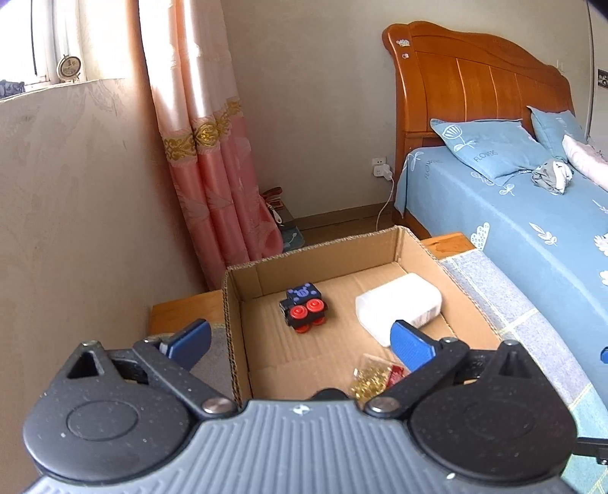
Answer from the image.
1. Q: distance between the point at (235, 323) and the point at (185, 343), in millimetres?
209 millimetres
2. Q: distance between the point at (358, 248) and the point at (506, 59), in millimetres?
1691 millimetres
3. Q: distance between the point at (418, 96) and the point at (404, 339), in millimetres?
1279 millimetres
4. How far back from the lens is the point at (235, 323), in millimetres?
313 millimetres
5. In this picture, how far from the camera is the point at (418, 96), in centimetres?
104.1 centimetres
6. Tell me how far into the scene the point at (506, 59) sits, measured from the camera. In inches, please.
39.3 inches
